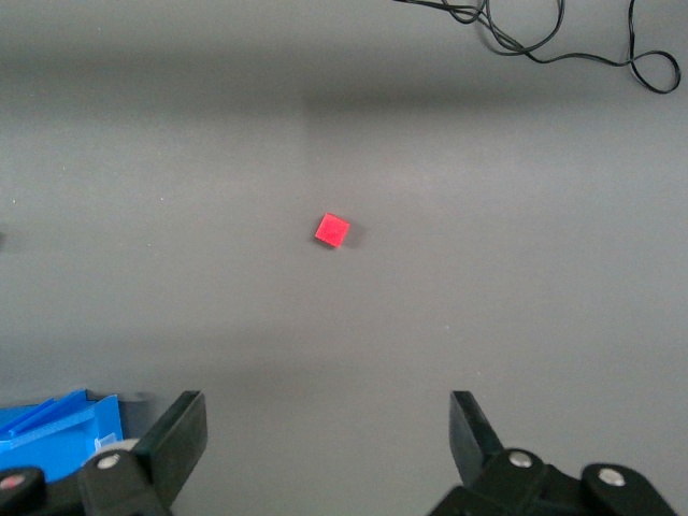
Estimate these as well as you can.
Operator: What's the camera depth reading for pixel 669,476, in mm?
Robot: 631
Operator: Say the depth of the red cube. (Unit: mm)
Robot: 585
Operator: Depth-wise, which is further back, pixel 519,500 or pixel 544,19?
Robot: pixel 544,19
